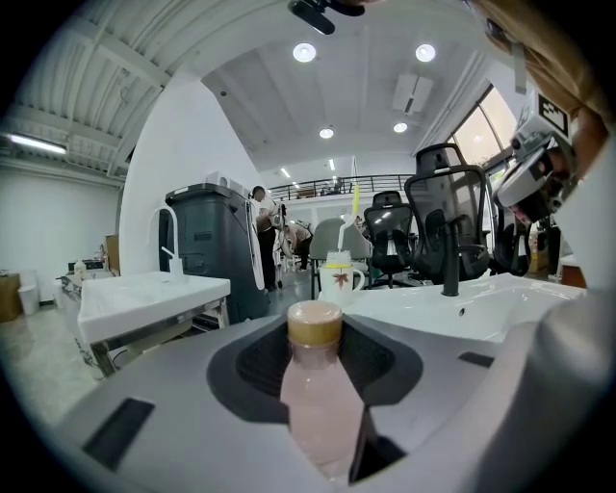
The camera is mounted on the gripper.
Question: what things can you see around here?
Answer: a bottle, a mug, sinks, office chairs, a large bin, people

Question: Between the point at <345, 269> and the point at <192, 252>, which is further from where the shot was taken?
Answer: The point at <192, 252>.

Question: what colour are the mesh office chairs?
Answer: black

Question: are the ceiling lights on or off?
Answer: on

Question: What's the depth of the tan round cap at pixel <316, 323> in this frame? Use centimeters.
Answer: 8.6 centimeters.

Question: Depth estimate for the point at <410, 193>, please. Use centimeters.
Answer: 83.4 centimeters.

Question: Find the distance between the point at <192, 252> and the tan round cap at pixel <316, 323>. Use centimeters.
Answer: 97.1 centimeters.

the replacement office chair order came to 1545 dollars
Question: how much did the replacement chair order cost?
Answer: 1545 dollars

